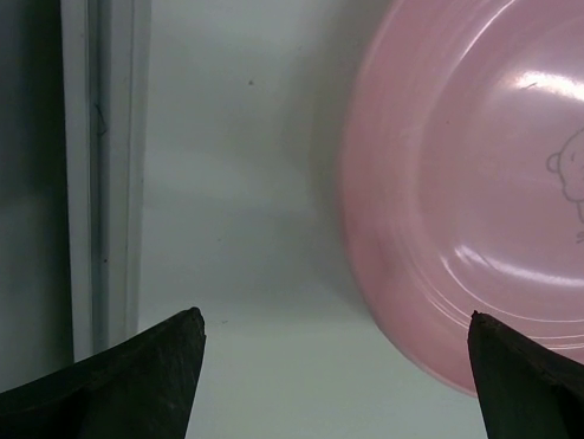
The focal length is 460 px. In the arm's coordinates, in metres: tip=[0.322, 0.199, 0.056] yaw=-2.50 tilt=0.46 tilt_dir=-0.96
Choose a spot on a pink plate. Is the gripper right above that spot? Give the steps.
Pink plate: at (538, 155)
Where the gripper would land: (341, 265)
Offset right in the picture ≈ 0.073 m
Offset up in the picture ≈ 0.046 m
Picture right, in the arm's axes = (cos(yaw), sin(yaw)) = (cos(-2.50), sin(-2.50)) = (-0.801, -0.598)
Picture up, in the arm's axes = (-sin(yaw), cos(yaw)) = (0.598, -0.801)
Move = offset right × picture right + offset up × picture up = 0.073 × (-0.801, -0.598) + 0.046 × (0.598, -0.801) = (-0.031, -0.081) m
Target = tip + move = (0.322, 0.199) + (-0.031, -0.081) = (0.291, 0.118) m
Distance to move = √((-0.031)² + (-0.081)²) = 0.087 m
Lined up (within 0.02 m)? 0.087 ≥ 0.02, so no
